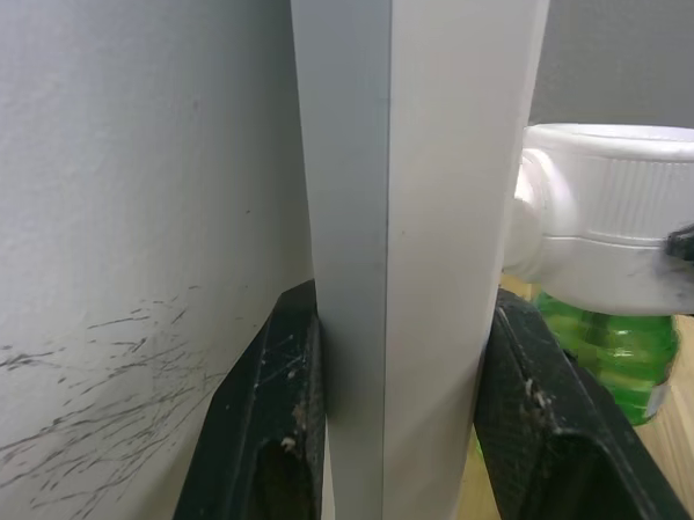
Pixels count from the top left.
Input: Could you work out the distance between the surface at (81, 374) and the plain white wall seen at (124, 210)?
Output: 2.9 centimetres
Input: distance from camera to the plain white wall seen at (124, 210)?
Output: 7.8 centimetres
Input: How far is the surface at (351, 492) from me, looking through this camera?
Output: 9.3 centimetres
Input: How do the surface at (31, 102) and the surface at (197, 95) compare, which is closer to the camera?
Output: The surface at (31, 102)
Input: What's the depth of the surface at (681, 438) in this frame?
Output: 36.0 centimetres
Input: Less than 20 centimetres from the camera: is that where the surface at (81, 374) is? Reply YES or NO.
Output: YES
